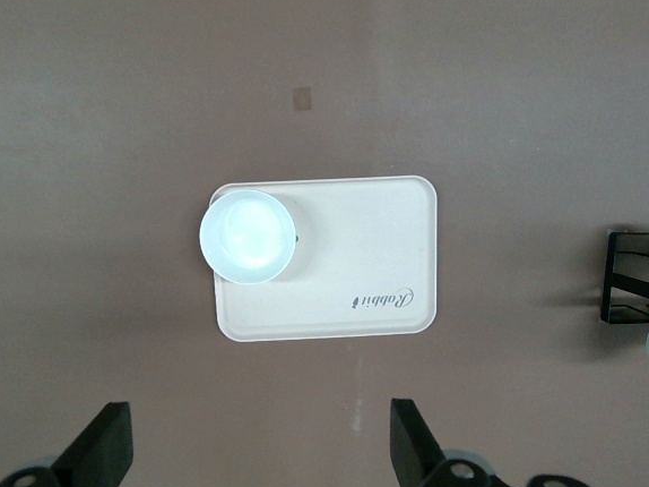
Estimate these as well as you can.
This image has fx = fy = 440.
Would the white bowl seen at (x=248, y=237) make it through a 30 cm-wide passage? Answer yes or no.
Yes.
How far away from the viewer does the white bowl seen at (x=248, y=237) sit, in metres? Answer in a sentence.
From the viewpoint of this photo, the white bowl seen at (x=248, y=237) is 0.580 m away.
